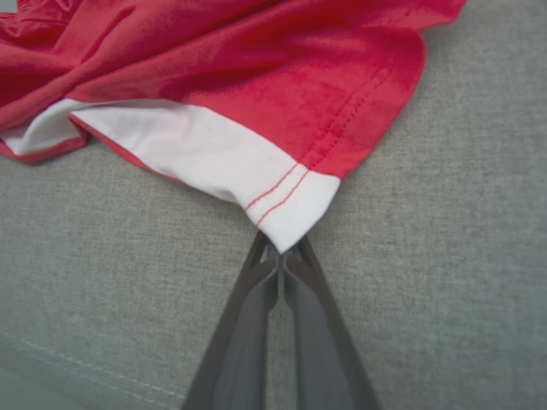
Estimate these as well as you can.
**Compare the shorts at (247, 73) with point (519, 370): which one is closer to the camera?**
The closer one is point (519, 370).

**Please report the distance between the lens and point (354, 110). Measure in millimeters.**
The camera is 99 mm from point (354, 110).

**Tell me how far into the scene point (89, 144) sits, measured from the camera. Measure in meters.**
About 0.145 m from the camera.

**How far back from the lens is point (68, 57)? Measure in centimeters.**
The depth is 14.1 cm.

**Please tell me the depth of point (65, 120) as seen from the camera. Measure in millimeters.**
131 mm.

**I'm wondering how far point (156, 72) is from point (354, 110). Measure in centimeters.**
I get 8.1 cm.

